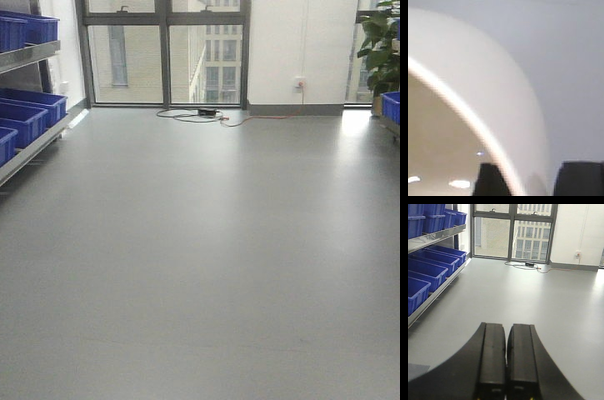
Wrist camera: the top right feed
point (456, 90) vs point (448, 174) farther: point (448, 174)
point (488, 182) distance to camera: 0.104 metres
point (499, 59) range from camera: 0.151 metres
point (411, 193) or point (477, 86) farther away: point (411, 193)
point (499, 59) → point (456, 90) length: 0.061 metres
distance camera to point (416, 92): 0.165 metres
